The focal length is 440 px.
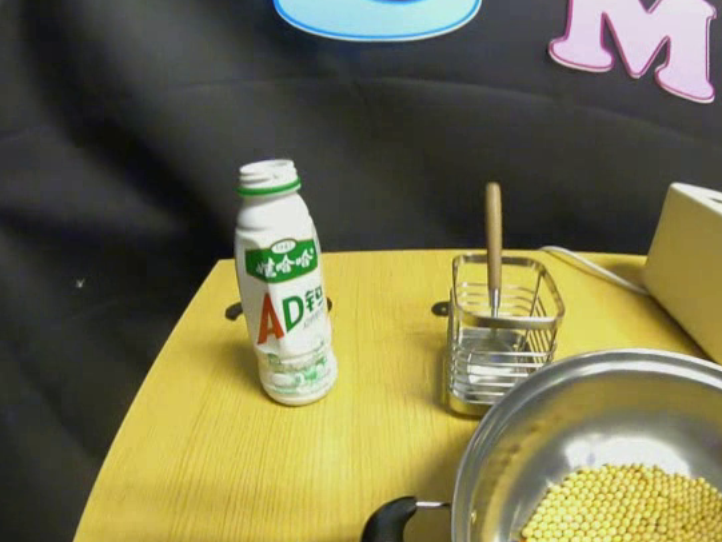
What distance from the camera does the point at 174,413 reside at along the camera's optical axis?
0.298 metres

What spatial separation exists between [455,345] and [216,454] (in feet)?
0.623

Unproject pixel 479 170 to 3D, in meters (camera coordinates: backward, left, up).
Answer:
(-0.619, -0.173, 0.180)

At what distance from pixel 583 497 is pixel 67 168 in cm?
71.7

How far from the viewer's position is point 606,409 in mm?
234

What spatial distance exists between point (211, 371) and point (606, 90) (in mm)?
718

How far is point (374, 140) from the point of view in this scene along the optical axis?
1.918 feet

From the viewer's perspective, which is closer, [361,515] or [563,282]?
[361,515]

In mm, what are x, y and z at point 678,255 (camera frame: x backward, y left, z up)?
(-406, -368, 43)

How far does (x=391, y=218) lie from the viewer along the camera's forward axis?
0.639m

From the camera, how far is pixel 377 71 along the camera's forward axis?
21.13 inches

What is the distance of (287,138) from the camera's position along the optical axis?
562 millimetres

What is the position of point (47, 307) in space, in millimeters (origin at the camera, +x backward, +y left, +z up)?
(-527, 481, -30)

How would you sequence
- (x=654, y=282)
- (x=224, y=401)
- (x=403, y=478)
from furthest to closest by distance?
1. (x=654, y=282)
2. (x=224, y=401)
3. (x=403, y=478)

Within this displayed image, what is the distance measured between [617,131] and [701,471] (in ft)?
2.023

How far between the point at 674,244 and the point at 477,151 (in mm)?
317

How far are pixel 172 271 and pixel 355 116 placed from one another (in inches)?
14.29

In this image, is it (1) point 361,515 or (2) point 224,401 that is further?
(2) point 224,401

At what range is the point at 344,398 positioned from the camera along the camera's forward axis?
12.42 inches

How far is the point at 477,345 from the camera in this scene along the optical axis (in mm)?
275

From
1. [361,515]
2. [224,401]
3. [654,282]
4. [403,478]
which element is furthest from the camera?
[654,282]

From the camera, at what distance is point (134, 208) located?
0.555 meters
